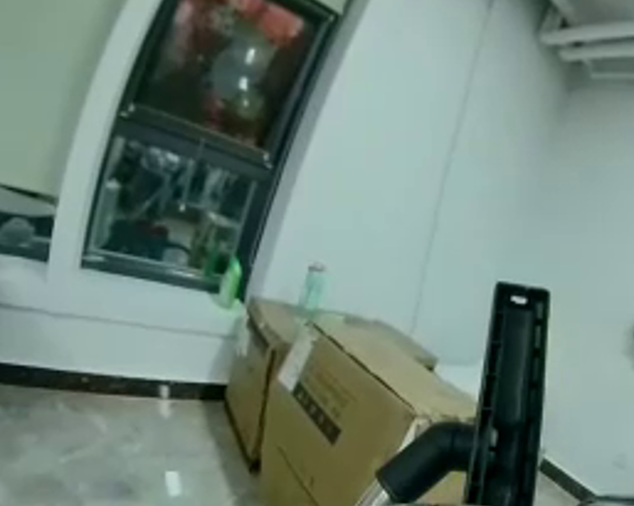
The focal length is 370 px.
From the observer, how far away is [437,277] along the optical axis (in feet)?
6.645

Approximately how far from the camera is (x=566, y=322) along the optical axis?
177.6 cm

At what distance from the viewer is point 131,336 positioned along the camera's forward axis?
1.518m

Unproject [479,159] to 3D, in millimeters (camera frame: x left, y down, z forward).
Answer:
(-887, -560, 1972)

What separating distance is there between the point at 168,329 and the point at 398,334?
1027mm

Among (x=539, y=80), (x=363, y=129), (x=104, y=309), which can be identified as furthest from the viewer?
(x=539, y=80)

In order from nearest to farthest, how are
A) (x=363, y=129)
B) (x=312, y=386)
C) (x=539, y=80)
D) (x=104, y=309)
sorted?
(x=312, y=386) → (x=104, y=309) → (x=363, y=129) → (x=539, y=80)

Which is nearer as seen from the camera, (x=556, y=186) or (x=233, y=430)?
(x=233, y=430)

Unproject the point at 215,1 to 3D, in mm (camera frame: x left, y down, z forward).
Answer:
(492, -1112, 1600)

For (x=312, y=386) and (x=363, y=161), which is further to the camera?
(x=363, y=161)

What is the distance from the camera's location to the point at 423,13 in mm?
1667

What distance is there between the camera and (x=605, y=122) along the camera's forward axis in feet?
6.036

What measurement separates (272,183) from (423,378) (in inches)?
49.85

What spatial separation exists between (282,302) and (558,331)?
155.2 centimetres

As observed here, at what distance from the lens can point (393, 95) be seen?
170.8 cm

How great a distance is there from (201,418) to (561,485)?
192.3 centimetres

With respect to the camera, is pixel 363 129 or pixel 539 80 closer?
pixel 363 129

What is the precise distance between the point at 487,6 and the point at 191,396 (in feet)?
8.175

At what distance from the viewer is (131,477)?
1.094m

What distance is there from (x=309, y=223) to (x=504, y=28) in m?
1.588

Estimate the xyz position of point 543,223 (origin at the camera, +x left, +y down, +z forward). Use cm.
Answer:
(-139.7, -23.3, 206.3)

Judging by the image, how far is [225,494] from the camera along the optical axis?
3.688 ft

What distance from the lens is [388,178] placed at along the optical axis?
5.875 feet
